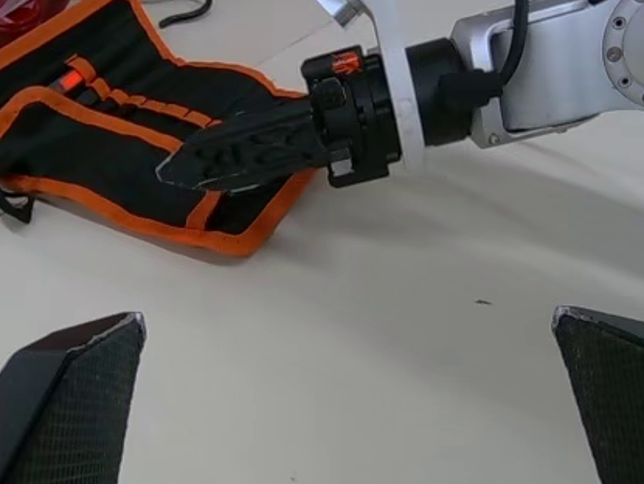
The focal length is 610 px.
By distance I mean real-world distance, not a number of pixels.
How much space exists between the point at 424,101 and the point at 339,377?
123 millimetres

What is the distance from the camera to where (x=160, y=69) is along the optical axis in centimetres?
41.9

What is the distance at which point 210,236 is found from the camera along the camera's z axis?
29.5 centimetres

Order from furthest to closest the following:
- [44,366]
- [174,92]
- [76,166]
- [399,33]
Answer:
[174,92] → [76,166] → [399,33] → [44,366]

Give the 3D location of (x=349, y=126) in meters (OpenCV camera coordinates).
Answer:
(0.012, -0.049, 0.266)

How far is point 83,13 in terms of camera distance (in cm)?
39.5

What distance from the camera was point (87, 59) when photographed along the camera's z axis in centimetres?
38.9

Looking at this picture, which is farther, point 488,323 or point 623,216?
point 623,216

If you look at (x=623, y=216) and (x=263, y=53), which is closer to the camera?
(x=623, y=216)

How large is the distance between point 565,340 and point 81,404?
2.95 inches

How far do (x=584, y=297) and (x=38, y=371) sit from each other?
0.270 metres

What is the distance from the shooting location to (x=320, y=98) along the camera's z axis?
0.868 ft

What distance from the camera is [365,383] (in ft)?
0.805

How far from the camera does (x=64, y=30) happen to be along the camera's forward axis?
0.384 metres

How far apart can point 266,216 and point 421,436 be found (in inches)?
5.33

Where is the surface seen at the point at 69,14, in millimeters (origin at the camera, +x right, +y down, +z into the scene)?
(-161, -145, 388)

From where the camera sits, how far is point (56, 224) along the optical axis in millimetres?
309

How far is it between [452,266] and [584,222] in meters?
0.086

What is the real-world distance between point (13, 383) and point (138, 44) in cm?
39.1

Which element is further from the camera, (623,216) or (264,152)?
(623,216)

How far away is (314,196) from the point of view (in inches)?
13.21

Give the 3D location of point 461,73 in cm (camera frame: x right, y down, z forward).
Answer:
(5.9, -7.1, 26.6)

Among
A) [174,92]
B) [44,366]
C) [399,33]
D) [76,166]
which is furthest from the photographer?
[174,92]
